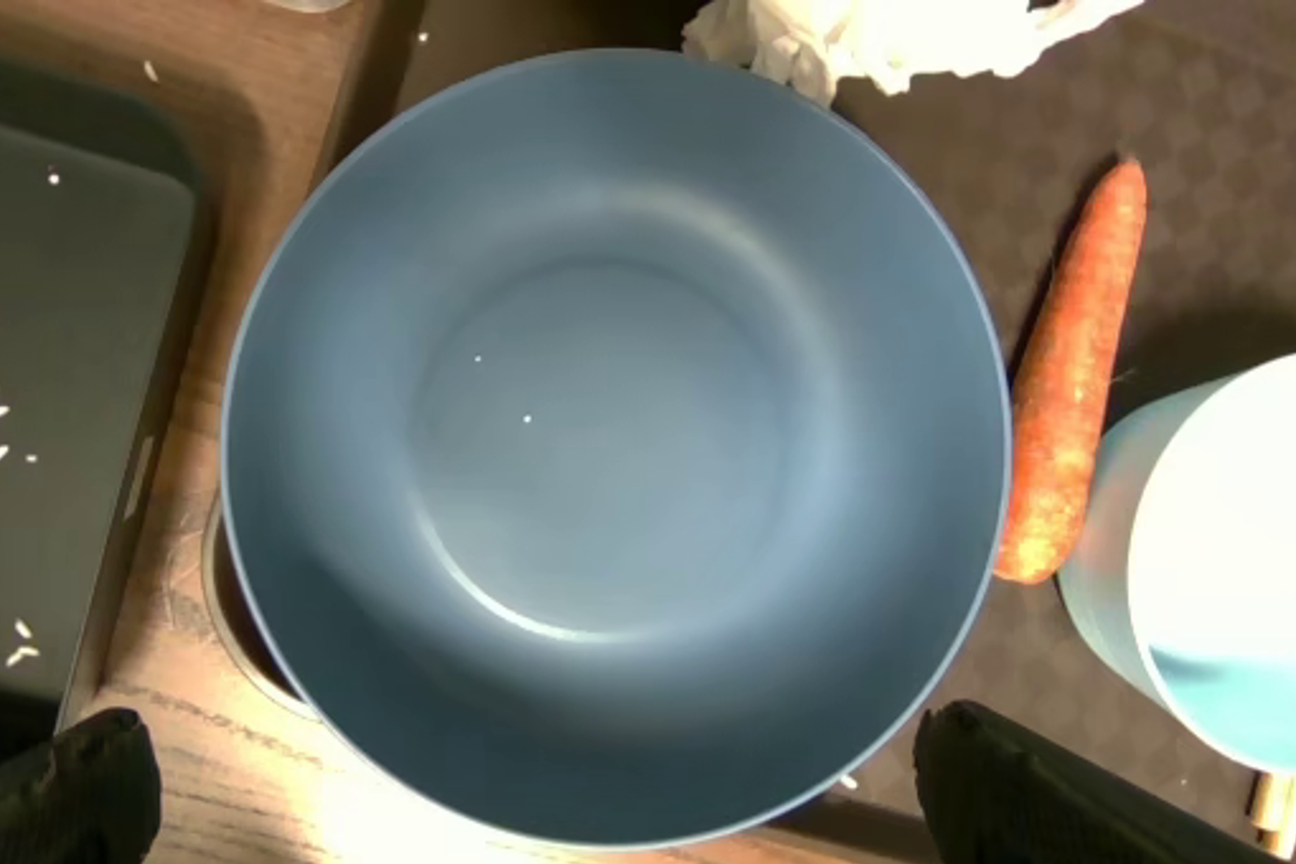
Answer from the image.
Need the small orange carrot's length. (in millimeters)

127

